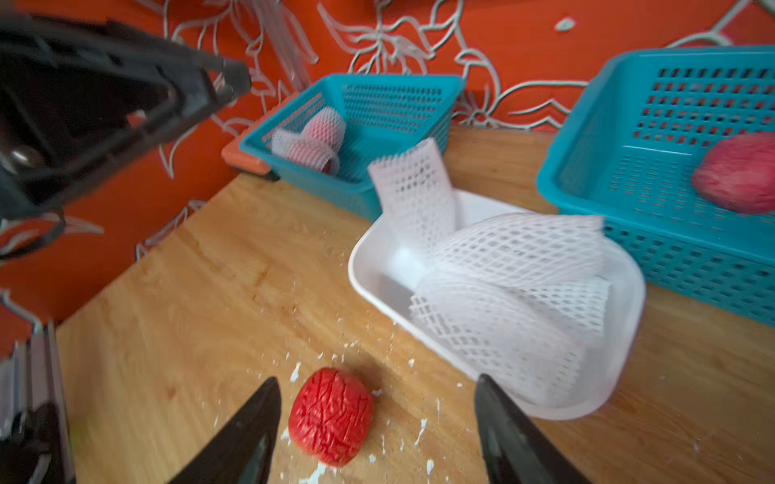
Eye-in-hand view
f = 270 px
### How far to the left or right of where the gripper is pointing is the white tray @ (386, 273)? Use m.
right: 0.006

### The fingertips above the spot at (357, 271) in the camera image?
no

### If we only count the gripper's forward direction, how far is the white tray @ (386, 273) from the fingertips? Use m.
0.235

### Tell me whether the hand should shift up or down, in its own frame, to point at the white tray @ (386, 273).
down

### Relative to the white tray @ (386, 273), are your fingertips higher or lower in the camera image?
lower

